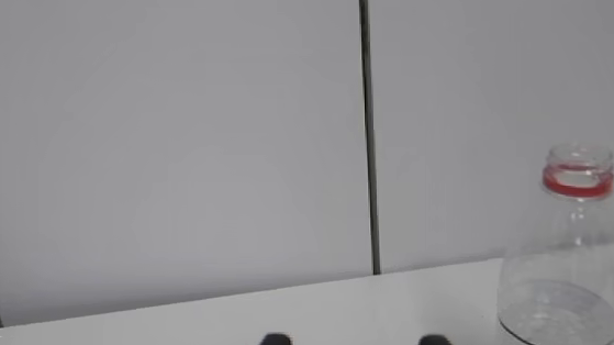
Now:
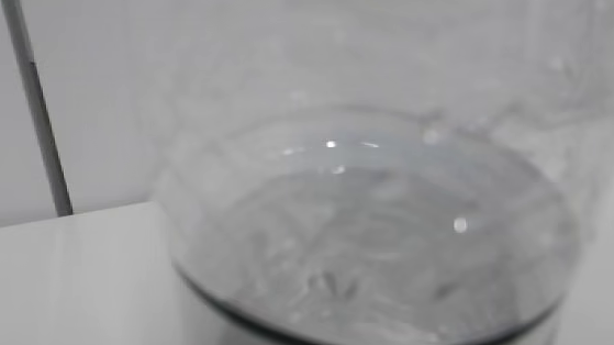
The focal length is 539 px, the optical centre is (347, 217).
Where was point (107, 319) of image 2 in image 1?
[414, 334]
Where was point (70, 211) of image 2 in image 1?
[380, 272]
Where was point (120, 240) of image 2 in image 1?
[409, 292]
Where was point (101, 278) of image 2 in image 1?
[405, 313]
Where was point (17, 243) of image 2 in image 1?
[358, 289]
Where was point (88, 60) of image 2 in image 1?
[398, 197]
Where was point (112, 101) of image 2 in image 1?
[406, 216]
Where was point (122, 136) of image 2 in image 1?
[408, 234]
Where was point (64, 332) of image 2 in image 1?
[396, 338]
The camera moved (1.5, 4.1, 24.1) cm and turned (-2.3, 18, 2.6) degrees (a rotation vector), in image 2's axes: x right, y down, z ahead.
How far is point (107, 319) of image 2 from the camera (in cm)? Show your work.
Match in image 1: (414, 334)
Lens distortion: small
Without the rotation = (414, 334) rotated by (2.3, -18, -2.6) degrees = (248, 313)
Shift in x = 248 - 107 = 141 px
Pixels from centre = 248 - 347 = -99 px
Depth = (focal length × move right - pixels from centre × move ahead) / shift = (539 × 1.5 - (-99) × 24.1) / 141 = (808.5 - (-2385.9)) / 141 = 3194.4 / 141 = 22.7 cm
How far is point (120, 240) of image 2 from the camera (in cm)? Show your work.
Match in image 1: (409, 292)
Lens distortion: small
Without the rotation = (409, 292) rotated by (2.3, -18, -2.6) degrees = (241, 272)
Shift in x = 241 - 120 = 121 px
Pixels from centre = 241 - 347 = -106 px
Depth = (focal length × move right - pixels from centre × move ahead) / shift = (539 × 1.5 - (-106) × 24.1) / 121 = (808.5 - (-2554.6)) / 121 = 3363.1 / 121 = 27.8 cm
